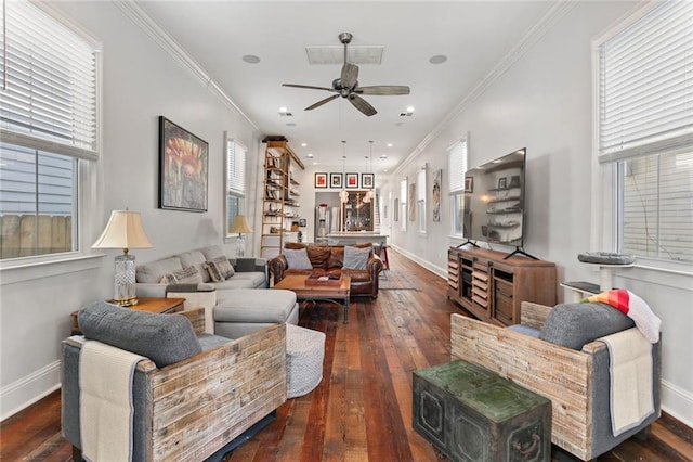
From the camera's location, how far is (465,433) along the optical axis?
143cm

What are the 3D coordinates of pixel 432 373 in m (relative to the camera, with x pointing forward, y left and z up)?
(1.72, -0.48, -0.80)

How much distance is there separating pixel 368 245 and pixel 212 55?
351 cm

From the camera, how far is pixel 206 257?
4.42 metres

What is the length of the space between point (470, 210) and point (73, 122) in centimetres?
437

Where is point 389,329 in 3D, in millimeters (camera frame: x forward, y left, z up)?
(3502, -490, -1124)

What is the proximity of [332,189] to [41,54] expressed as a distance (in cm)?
932

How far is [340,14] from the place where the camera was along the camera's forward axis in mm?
2977

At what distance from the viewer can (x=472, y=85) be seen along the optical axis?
4555mm

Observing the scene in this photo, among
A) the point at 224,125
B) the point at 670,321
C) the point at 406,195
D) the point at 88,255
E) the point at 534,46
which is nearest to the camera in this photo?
the point at 670,321

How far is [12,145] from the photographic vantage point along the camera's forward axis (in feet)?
6.55

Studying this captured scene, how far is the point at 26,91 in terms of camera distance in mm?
2051

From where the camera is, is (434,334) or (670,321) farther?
(434,334)

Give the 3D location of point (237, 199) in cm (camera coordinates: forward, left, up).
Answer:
(625, 223, 65)

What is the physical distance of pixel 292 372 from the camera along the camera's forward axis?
211 centimetres

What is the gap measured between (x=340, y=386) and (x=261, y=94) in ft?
15.0

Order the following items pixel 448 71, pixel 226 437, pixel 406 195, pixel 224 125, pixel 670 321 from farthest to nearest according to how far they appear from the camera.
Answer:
pixel 406 195 → pixel 224 125 → pixel 448 71 → pixel 670 321 → pixel 226 437

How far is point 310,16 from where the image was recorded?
303cm

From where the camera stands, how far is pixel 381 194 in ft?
46.5

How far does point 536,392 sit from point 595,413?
0.23 m

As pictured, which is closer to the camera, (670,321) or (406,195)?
(670,321)

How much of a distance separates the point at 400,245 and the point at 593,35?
9.51m

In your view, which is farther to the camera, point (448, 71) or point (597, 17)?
point (448, 71)
